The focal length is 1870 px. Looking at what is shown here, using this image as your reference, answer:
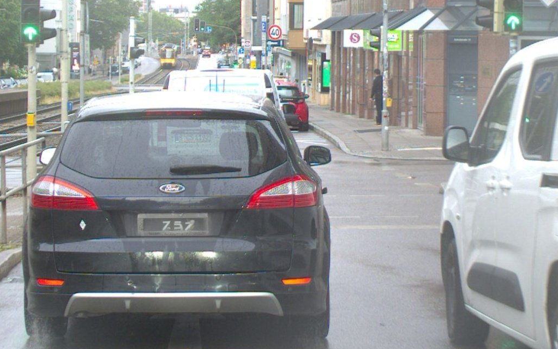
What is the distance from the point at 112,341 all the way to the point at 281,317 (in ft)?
3.02

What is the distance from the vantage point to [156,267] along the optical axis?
10.00 m

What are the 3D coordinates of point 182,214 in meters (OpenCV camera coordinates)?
(-0.52, 0.21, 10.00)

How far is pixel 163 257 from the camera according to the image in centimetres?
1002

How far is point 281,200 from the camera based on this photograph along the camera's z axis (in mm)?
10076

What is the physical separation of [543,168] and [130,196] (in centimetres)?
227

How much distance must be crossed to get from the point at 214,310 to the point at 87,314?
0.70 metres

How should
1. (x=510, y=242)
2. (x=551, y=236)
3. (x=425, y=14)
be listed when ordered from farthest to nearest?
(x=425, y=14) → (x=510, y=242) → (x=551, y=236)

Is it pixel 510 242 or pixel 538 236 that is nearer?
pixel 538 236

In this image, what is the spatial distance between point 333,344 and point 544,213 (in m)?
1.69

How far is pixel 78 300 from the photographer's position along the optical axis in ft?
32.9

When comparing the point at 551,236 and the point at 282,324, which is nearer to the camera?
the point at 551,236

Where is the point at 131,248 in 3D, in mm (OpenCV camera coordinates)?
(-792, 394, 9990)

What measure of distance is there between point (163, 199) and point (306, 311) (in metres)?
0.98

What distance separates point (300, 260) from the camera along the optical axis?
996cm

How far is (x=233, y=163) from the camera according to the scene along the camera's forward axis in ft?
33.2

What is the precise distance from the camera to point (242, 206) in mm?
10009

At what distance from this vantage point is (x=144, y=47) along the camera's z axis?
144 feet

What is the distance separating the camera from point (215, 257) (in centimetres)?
999

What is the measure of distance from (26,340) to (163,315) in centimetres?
94

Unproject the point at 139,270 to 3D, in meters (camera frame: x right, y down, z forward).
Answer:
(-0.74, 0.51, 9.96)

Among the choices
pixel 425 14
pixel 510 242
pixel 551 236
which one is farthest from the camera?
pixel 425 14

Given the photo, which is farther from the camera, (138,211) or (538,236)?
(138,211)
